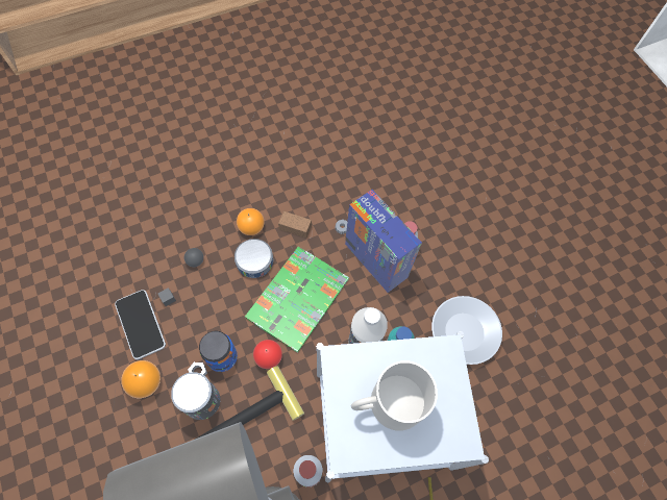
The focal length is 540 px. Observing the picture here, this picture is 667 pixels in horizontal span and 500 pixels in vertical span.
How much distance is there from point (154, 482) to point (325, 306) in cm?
78.9

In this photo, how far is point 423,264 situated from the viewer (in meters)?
1.240

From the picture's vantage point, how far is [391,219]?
107.5 centimetres

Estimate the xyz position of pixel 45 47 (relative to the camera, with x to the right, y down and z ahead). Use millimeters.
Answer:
(-787, -553, 1471)

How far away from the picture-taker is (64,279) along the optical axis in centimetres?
120.1

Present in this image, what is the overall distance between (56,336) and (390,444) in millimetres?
750

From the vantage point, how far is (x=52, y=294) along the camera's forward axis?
118.6cm

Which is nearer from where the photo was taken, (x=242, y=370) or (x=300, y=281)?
(x=242, y=370)

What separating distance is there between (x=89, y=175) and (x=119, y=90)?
26.8 cm

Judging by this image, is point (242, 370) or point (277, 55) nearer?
point (242, 370)

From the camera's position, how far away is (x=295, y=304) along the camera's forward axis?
3.869 feet

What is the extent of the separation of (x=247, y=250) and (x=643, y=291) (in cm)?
90.3

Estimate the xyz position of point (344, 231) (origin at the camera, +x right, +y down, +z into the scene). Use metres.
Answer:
(0.026, -0.043, 1.259)

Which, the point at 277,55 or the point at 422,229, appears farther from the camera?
the point at 277,55

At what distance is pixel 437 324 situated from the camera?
3.815ft

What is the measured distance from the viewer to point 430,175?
134.2 cm

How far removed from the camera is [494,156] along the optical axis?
53.95 inches
